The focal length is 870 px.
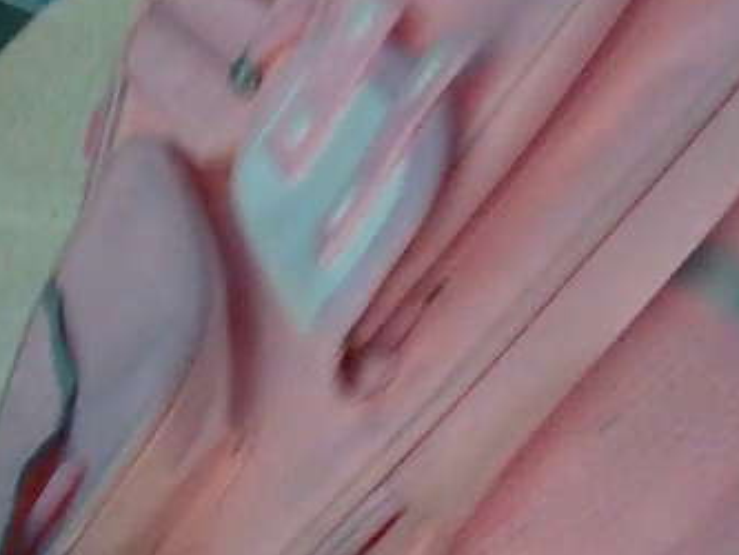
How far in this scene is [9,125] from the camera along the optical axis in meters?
0.64

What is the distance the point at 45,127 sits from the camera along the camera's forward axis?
1.939 feet

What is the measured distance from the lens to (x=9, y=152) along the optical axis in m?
0.63

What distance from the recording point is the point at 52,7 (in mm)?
608

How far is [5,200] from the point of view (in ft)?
2.05

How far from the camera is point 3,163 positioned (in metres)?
0.64

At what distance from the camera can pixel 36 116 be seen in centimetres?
60.2

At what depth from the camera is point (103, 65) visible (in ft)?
1.76
